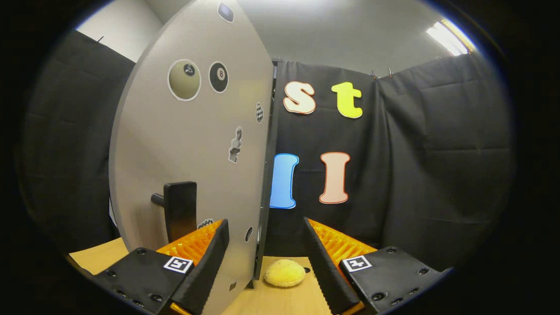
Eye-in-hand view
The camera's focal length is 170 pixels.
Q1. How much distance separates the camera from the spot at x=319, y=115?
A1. approx. 0.79 meters

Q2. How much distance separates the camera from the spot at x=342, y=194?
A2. approx. 0.76 meters

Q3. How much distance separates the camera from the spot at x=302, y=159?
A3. approx. 0.77 meters

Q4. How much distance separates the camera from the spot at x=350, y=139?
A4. approx. 0.79 meters

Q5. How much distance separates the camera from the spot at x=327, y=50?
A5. approx. 0.92 meters

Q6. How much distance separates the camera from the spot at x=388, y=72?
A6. approx. 0.85 meters

